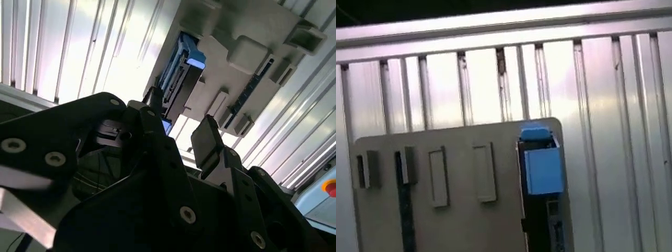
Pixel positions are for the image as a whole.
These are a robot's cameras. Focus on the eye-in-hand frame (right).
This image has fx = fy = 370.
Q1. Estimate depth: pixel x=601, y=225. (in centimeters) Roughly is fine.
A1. 36

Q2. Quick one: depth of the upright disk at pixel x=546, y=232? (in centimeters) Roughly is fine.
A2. 21

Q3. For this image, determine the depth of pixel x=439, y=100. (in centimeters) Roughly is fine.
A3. 38

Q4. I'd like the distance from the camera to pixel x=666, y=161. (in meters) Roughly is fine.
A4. 0.36

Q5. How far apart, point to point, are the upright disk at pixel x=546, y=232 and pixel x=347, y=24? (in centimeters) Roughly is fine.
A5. 126

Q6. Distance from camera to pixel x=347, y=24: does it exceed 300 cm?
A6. Nope

